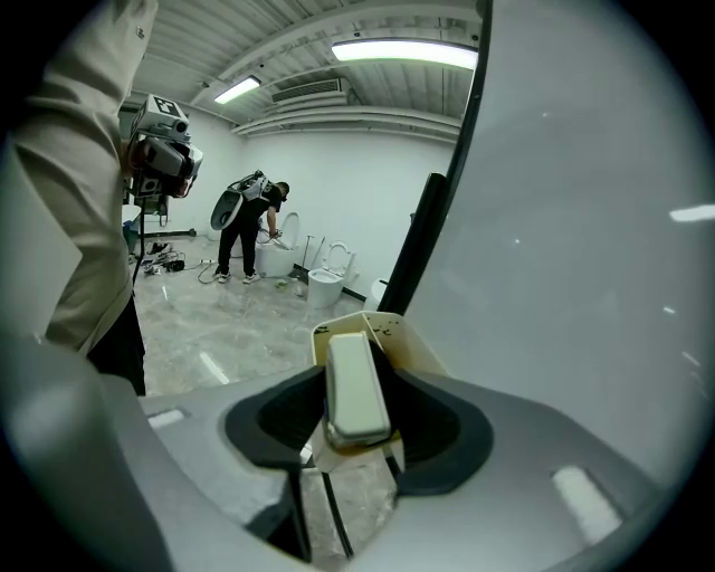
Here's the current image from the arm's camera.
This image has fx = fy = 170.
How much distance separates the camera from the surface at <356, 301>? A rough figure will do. The camera is 8 ft from the surface at <356, 301>.
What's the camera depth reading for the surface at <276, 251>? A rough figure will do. Somewhere near 7 ft.
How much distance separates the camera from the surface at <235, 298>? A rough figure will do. The depth is 5 ft.
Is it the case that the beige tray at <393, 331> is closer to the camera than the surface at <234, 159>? Yes
